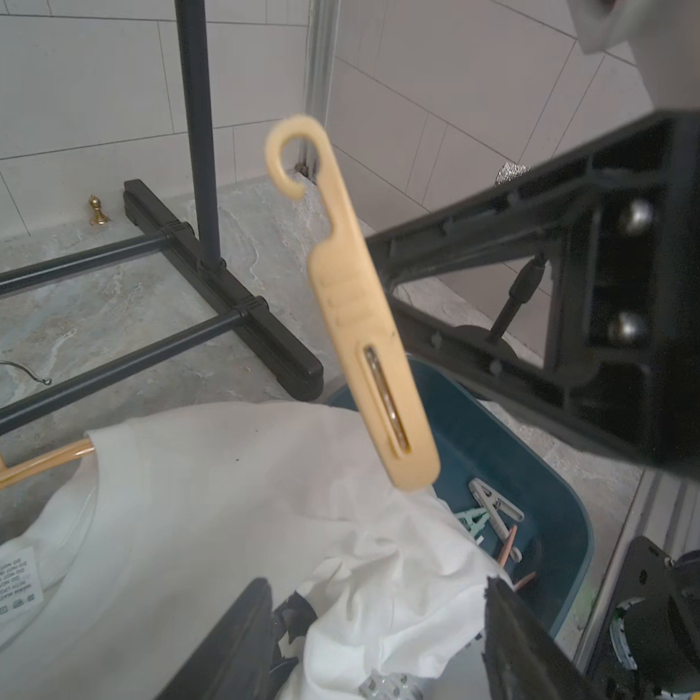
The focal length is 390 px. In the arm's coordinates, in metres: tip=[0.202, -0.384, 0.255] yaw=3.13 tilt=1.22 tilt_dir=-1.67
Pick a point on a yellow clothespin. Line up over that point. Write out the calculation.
Yellow clothespin: pixel (363, 304)
Where the gripper would land: (313, 675)
Gap right in the picture ≈ -0.014 m (as if seen from straight overhead; perspective puts the point's pixel right of the landing spot)
Gap up in the picture ≈ 0.039 m
Picture right, in the arm's axes = (cos(yaw), sin(yaw)) = (cos(3.13), sin(3.13)) = (-1.000, 0.012)
Picture up, in the arm's axes = (-sin(yaw), cos(yaw)) = (-0.012, -1.000)
Move = gap right × picture right + gap up × picture up = -0.014 × (-1.000, 0.012) + 0.039 × (-0.012, -1.000) = (0.014, -0.039) m
Goal = tip + move = (0.202, -0.384) + (0.014, -0.039) = (0.216, -0.423) m
Length of the move = √(0.014² + (-0.039)²) = 0.041 m
Lined up before the move (within 0.02 m)? 0.041 ≥ 0.02, so no
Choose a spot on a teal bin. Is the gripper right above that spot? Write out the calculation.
Teal bin: pixel (556, 484)
Where the gripper would land: (313, 675)
Gap right in the picture ≈ 0.209 m
Gap up in the picture ≈ 0.138 m
Picture right, in the arm's axes = (cos(yaw), sin(yaw)) = (cos(3.13), sin(3.13)) = (-1.000, 0.012)
Picture up, in the arm's axes = (-sin(yaw), cos(yaw)) = (-0.012, -1.000)
Move = gap right × picture right + gap up × picture up = 0.209 × (-1.000, 0.012) + 0.138 × (-0.012, -1.000) = (-0.211, -0.135) m
Goal = tip + move = (0.202, -0.384) + (-0.211, -0.135) = (-0.009, -0.519) m
Length of the move = √((-0.211)² + (-0.135)²) = 0.250 m
Lined up (within 0.02 m)? 0.250 ≥ 0.02, so no
